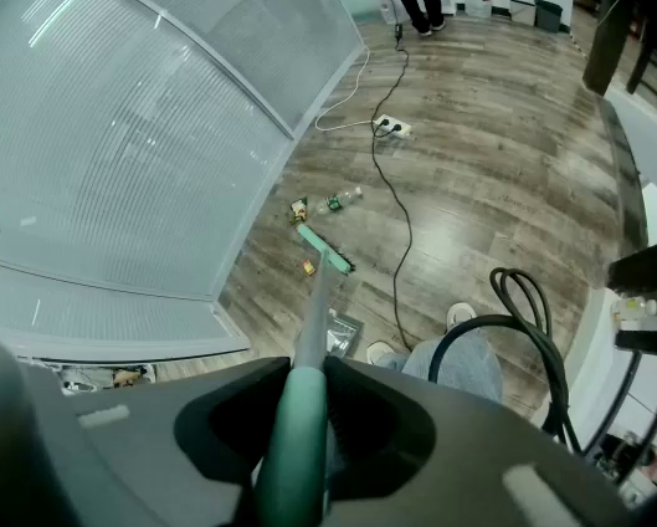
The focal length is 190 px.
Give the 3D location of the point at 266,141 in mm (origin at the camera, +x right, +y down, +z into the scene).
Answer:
(-371, -768, 1020)

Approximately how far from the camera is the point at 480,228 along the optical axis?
0.611 meters

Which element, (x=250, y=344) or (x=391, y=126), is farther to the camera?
(x=250, y=344)

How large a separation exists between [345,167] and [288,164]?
434mm

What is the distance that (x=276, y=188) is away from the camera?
114.9cm

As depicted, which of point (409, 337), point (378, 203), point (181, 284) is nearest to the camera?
point (409, 337)

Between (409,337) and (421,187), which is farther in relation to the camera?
(421,187)

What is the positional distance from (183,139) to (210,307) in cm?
99.8

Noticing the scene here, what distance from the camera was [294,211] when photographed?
3.254 feet

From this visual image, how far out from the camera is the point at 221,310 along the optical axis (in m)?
1.106

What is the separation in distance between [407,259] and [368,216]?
256 millimetres

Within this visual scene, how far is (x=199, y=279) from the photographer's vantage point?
1.032 metres

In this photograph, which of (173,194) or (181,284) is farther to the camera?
(181,284)

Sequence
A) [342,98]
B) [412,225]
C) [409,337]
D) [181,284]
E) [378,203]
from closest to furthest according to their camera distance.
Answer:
[409,337], [412,225], [378,203], [181,284], [342,98]

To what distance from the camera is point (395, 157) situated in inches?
32.57

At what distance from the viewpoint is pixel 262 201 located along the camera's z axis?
1.169 m

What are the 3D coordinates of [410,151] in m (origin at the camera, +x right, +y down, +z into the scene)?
(0.397, -0.533, 0.799)

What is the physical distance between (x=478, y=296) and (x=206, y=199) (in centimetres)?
132.3

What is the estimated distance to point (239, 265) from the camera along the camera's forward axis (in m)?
1.144

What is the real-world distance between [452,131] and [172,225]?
4.844 ft

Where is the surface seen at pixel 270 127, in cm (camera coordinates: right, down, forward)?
(-34.5, -85.2, 99.5)

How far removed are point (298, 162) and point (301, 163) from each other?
1.21 inches

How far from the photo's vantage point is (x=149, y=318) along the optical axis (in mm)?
654
